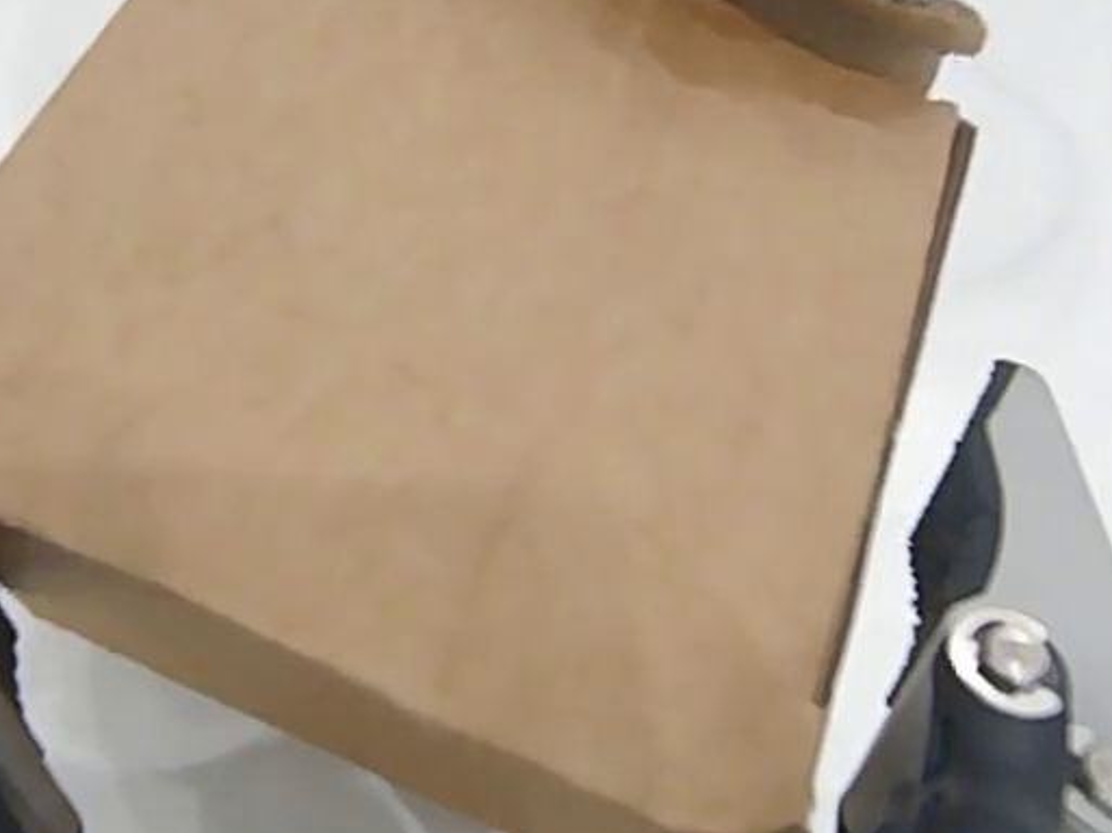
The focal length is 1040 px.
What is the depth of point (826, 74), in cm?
11.3
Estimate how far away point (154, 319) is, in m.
0.088
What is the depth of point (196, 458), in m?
0.083
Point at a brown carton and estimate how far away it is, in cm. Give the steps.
Location: (419, 350)
Edge pixels: (55, 98), (877, 491)
Size in pixels = sqrt((877 - 55)^2 + (491 - 98)^2) = 911 px
Physical size ≈ 8.3 cm
Distance from the camera = focal length * physical size / size in pixels = 1040 * 8.3 / 911 = 9.5 cm
